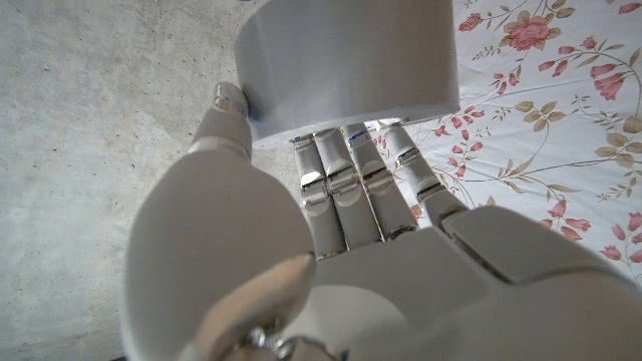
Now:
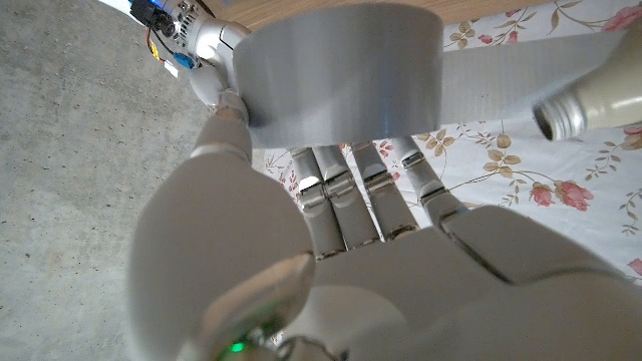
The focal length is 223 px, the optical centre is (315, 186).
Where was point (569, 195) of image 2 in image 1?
out of view
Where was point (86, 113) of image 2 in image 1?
[177, 44]
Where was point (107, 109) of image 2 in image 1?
[193, 41]
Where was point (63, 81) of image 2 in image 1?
[160, 9]
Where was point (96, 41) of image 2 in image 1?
out of view
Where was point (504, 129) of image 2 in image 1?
[638, 111]
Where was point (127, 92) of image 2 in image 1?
[210, 25]
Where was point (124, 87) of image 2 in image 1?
[208, 19]
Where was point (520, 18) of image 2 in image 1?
out of view
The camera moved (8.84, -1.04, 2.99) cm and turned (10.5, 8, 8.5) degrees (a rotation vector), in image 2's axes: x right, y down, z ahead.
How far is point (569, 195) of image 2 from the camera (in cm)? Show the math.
Match in image 1: out of view, so can't triangulate
Depth ≈ 31.8 cm
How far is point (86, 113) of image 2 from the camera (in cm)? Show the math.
Match in image 1: (177, 44)
Lens distortion: small, but non-square pixels can throw off triangulation
Depth ≈ 61.7 cm
